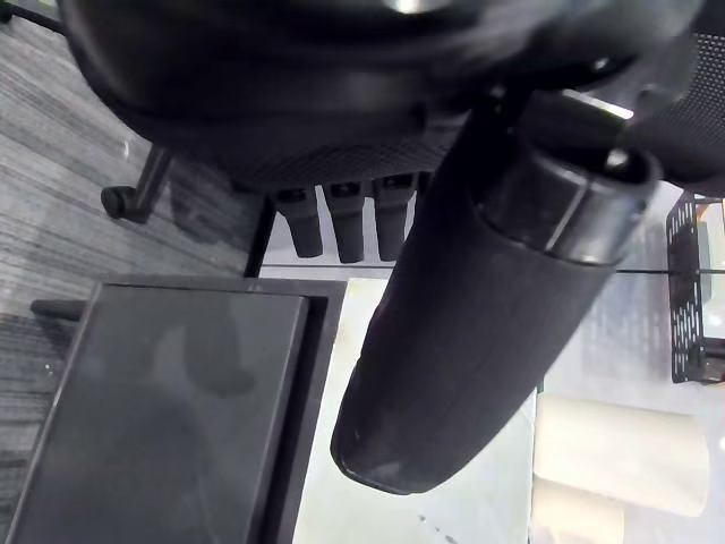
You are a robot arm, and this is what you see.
How far from the camera would you say point (194, 25) is, in mm?
41
How far away does point (683, 28) sit from the point where this was shot, in mm?
40
farther from camera: point (206, 456) than point (593, 210)? (yes/no)
yes
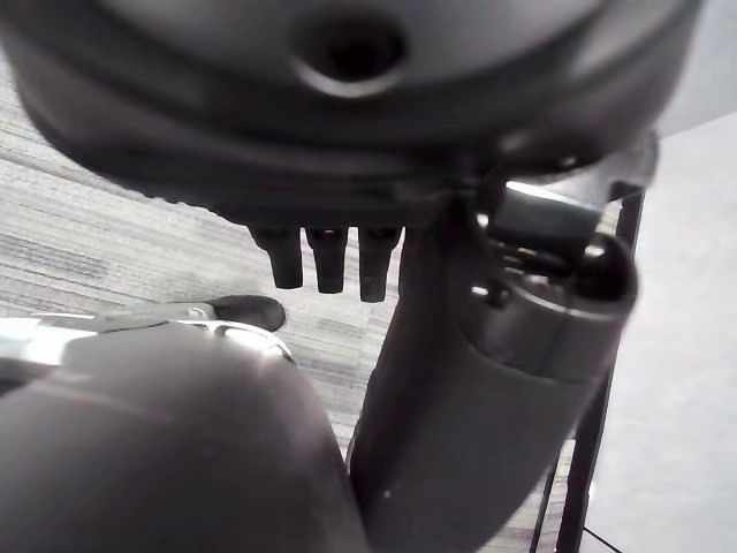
How far from the camera would you say point (12, 38) is, in mm?
46
How far away does point (207, 409) sit from the point where this was shot, in mm?
82
farther from camera: point (402, 80) than point (189, 192)? (yes/no)
no
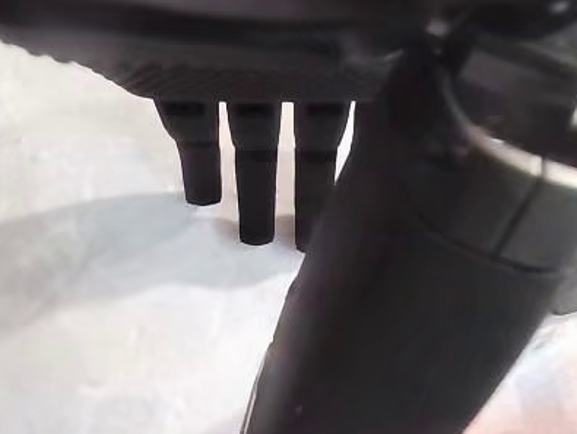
How far from the camera would you say point (83, 89) is, in mm?
201
How far away does point (140, 330) sit from the point where this was shot, in mm?
203
farther from camera: point (178, 402) than point (329, 366)? (yes/no)
yes
